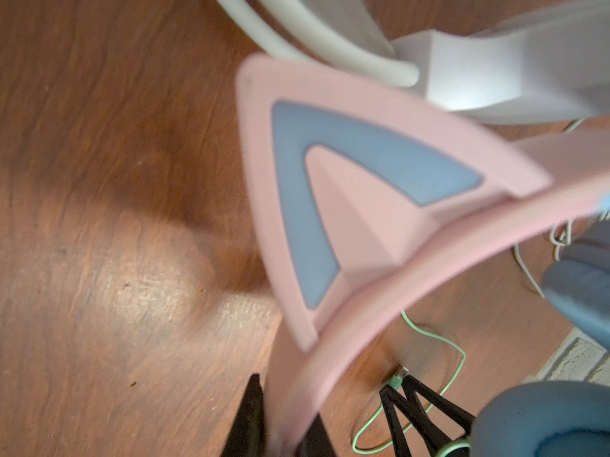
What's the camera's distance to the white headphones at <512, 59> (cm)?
Roughly 8.7 cm from the viewpoint.

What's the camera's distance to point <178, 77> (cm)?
Roughly 9.2 cm from the viewpoint.

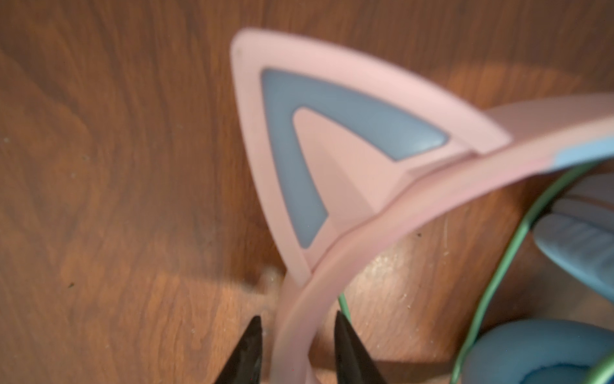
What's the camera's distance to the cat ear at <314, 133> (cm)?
Roughly 5.5 cm from the viewpoint.

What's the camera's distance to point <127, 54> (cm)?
Roughly 7.3 cm from the viewpoint.

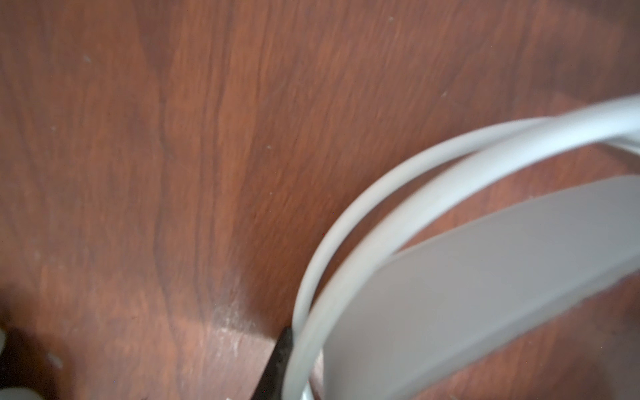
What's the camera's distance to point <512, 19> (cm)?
Roughly 8.1 cm from the viewpoint.

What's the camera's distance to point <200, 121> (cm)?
Roughly 8.0 cm from the viewpoint.

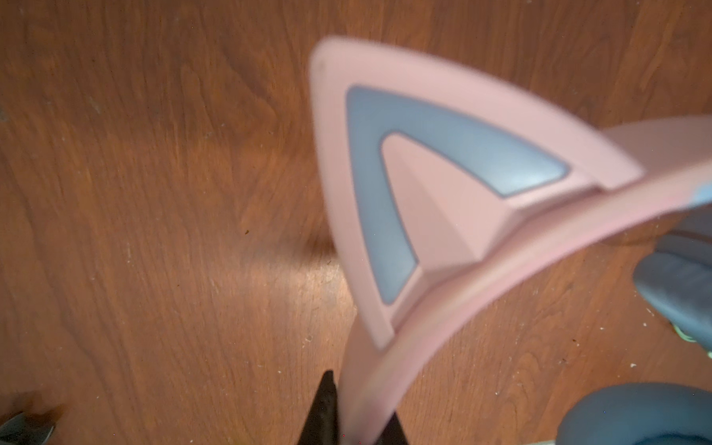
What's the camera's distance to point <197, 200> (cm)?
Roughly 16.1 cm from the viewpoint.

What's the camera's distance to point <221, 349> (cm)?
Roughly 19.6 cm from the viewpoint.

